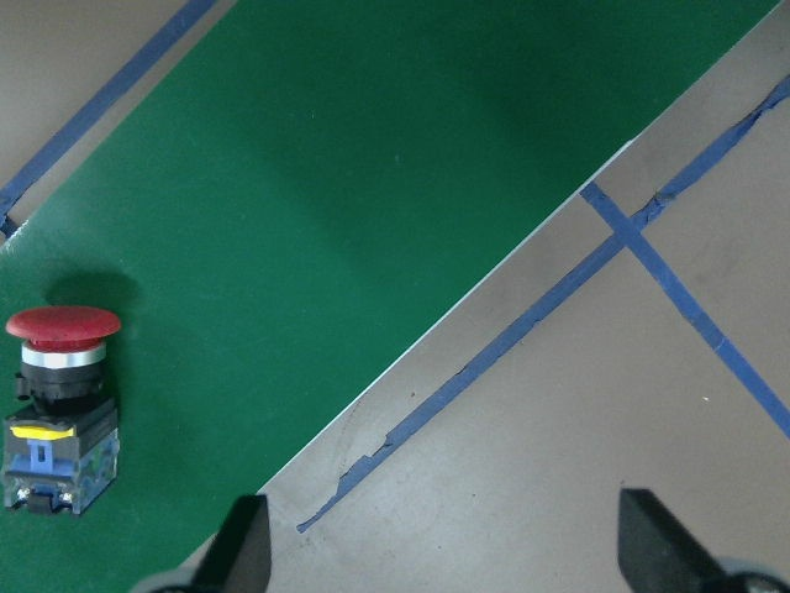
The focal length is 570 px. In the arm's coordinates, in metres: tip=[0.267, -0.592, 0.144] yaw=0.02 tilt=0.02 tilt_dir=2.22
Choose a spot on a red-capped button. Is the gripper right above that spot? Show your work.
Red-capped button: at (53, 328)
Spot straight below the gripper: (423, 379)
Offset right in the picture ≈ -0.143 m
Offset up in the picture ≈ 0.045 m
Picture right, in the arm's axes = (cos(yaw), sin(yaw)) = (cos(0.02), sin(0.02)) = (1.000, 0.020)
Picture up, in the arm's axes = (-sin(yaw), cos(yaw)) = (-0.020, 1.000)
Move = offset right * picture right + offset up * picture up = -0.143 * (1.000, 0.020) + 0.045 * (-0.020, 1.000) = (-0.144, 0.042) m
Target = tip + move = (0.267, -0.592) + (-0.144, 0.042) = (0.123, -0.550) m
Length of the move = sqrt((-0.144)^2 + 0.042^2) = 0.150 m
Lined up (within 0.02 m)? 0.150 >= 0.02, so no
